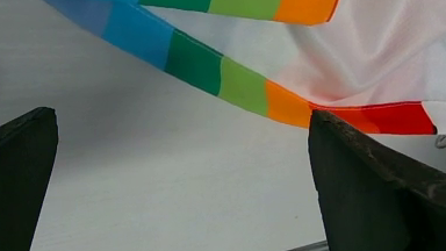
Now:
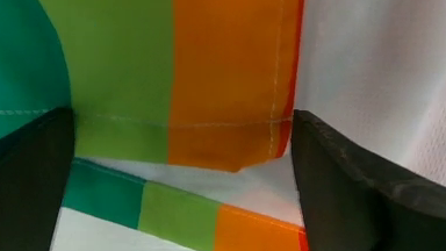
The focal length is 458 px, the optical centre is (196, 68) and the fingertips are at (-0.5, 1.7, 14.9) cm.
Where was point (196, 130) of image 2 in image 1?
out of view
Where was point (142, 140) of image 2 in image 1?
out of view
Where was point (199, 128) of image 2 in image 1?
out of view
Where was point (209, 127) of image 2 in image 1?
out of view
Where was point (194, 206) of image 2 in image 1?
[250, 79]
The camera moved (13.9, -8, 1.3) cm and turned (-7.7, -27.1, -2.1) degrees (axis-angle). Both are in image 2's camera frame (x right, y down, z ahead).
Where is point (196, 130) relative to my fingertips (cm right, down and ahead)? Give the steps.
Same point in image 1: out of view, so can't triangulate
Estimated depth: about 15.3 cm
Right of the camera = (x - centre x) * depth / focal length = (196 - 196) * 15.3 / 458 = 0.0 cm
Down from the camera = (y - centre y) * depth / focal length = (130 - 68) * 15.3 / 458 = 2.1 cm
From the fingertips = (right, down, depth) - fingertips = (0.0, 2.1, 15.3) - (-0.5, 1.7, 14.9) = (0.5, 0.4, 0.4) cm
Between the fingers? yes
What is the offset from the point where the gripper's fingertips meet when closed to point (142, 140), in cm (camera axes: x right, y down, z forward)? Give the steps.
Same point in image 1: out of view, so can't triangulate
Estimated depth: about 15.6 cm
Right of the camera = (x - centre x) * depth / focal length = (142 - 196) * 15.6 / 458 = -1.8 cm
Down from the camera = (y - centre y) * depth / focal length = (140 - 68) * 15.6 / 458 = 2.5 cm
From the fingertips = (right, down, depth) - fingertips = (-1.8, 2.5, 15.6) - (-0.5, 1.7, 14.9) = (-1.3, 0.8, 0.7) cm
Between the fingers? yes
